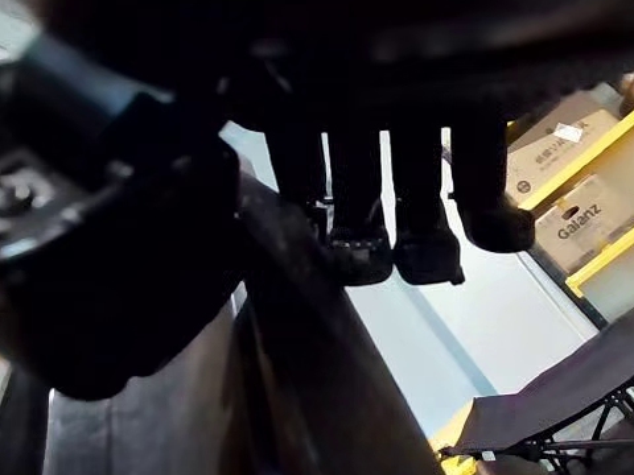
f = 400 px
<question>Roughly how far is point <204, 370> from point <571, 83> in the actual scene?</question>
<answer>My estimate is 7.3 cm.</answer>
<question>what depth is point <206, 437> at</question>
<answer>The camera is 6.3 cm from point <206, 437>.</answer>
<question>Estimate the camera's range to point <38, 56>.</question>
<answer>The depth is 5.2 cm.</answer>
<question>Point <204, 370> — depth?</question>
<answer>6.8 cm, roughly.</answer>
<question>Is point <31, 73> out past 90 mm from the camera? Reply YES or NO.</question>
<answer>NO.</answer>
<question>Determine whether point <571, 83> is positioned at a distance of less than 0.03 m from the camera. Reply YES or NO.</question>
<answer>NO.</answer>
